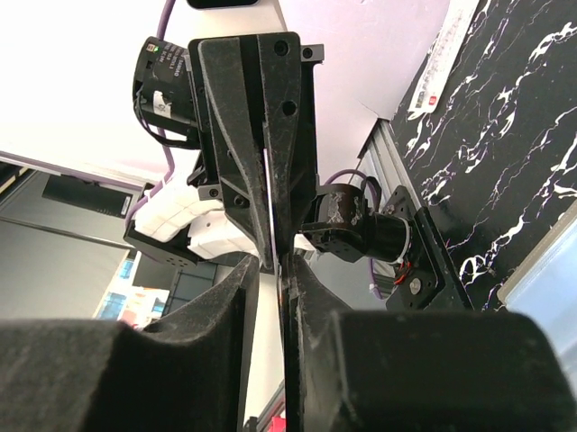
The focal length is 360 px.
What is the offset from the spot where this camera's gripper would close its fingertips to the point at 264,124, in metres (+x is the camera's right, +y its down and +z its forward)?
(-0.005, -0.065, 0.033)

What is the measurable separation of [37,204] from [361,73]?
3421 millimetres

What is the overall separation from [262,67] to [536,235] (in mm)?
262

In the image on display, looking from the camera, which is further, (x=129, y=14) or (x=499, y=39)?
(x=129, y=14)

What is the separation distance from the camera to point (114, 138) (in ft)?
2.328

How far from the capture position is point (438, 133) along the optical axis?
0.481 m

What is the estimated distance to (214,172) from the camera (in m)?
0.229

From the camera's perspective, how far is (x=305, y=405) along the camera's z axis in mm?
65

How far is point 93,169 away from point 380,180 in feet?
1.923

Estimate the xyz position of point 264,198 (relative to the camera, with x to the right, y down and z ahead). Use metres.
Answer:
(-0.012, -0.010, 0.167)

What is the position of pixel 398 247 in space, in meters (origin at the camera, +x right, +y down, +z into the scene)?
(0.140, 0.037, 0.455)

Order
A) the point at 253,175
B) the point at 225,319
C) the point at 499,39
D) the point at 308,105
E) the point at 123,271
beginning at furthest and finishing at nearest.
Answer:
the point at 123,271
the point at 499,39
the point at 308,105
the point at 253,175
the point at 225,319

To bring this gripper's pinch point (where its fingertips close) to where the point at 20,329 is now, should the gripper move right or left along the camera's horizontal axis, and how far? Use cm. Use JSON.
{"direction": "left", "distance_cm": 1.7}

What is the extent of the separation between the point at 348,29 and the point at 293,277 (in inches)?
22.83

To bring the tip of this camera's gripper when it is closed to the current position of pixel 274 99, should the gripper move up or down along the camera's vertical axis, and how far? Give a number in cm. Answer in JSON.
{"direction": "up", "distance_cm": 7.8}

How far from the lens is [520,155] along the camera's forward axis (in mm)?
330

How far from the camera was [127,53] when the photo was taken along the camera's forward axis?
1.933 ft

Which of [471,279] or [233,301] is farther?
[471,279]

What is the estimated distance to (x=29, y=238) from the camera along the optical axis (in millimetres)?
2957

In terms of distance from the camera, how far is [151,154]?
28.94 inches

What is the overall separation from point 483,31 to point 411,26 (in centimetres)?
15.9

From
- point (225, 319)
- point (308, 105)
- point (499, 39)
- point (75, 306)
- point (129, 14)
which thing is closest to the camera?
point (225, 319)

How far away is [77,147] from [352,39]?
1.911 feet

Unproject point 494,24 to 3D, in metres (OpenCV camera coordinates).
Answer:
(0.246, -0.233, 0.420)

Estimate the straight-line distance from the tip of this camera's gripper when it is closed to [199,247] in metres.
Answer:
0.386

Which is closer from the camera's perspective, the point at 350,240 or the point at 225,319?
the point at 225,319

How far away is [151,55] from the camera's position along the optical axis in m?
0.257
